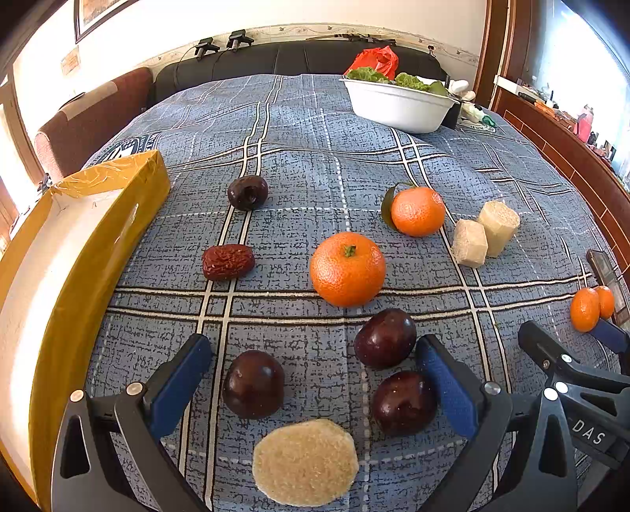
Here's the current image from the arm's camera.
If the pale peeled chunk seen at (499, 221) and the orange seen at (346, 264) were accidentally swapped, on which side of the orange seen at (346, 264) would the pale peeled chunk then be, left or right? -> Left
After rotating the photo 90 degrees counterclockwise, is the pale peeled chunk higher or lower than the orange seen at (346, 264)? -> Higher
